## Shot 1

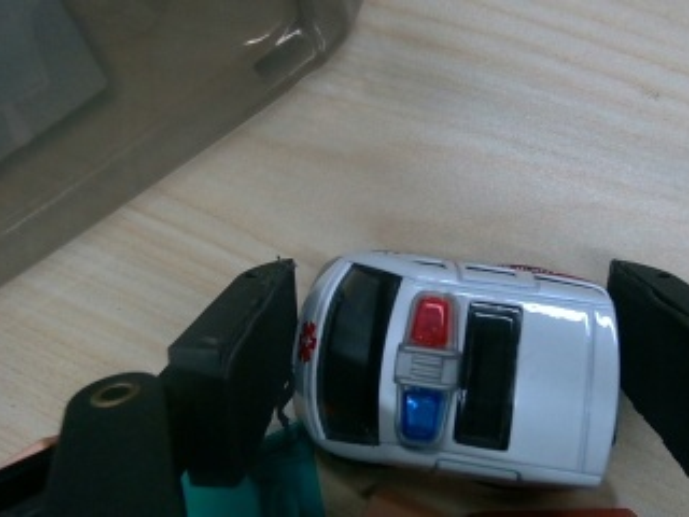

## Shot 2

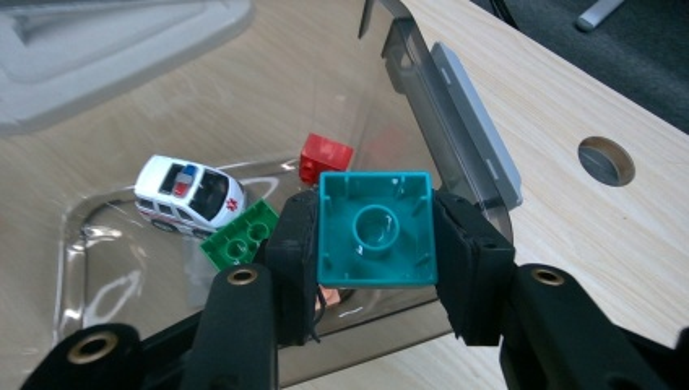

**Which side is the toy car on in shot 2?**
left

